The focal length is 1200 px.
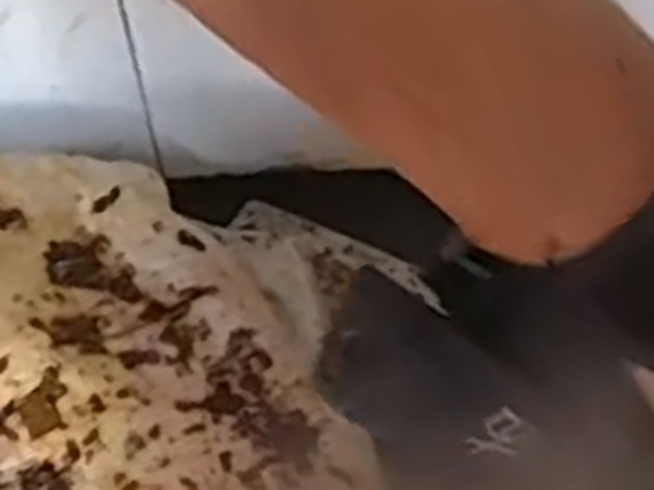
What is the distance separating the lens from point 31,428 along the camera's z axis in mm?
453

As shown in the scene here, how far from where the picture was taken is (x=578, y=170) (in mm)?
209

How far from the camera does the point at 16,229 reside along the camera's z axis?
521mm

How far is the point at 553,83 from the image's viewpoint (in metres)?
0.201

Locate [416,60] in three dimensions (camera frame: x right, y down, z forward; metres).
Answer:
(0.015, -0.030, 0.195)

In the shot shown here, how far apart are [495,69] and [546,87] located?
1.1 cm

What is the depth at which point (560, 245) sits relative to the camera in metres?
0.223

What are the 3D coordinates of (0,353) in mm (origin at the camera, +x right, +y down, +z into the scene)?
(-129, 44, 480)

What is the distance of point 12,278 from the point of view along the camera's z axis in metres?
0.505

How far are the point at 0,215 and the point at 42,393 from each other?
98mm

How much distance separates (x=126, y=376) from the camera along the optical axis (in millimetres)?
464

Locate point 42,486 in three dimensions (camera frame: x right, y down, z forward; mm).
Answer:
(-103, 88, 434)

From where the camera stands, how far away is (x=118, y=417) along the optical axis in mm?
452

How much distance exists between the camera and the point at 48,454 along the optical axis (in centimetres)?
44.4
